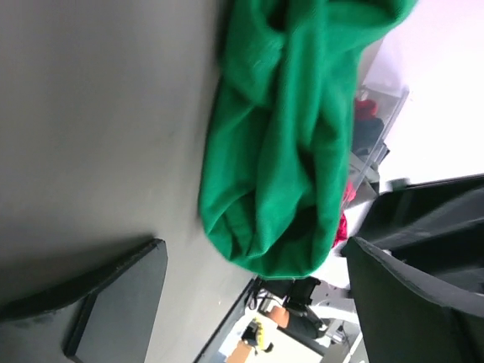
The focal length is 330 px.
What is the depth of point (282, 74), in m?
0.114
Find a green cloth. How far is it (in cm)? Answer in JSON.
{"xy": [277, 160], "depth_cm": 14.0}
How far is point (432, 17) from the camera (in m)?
0.701
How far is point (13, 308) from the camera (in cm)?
7.3
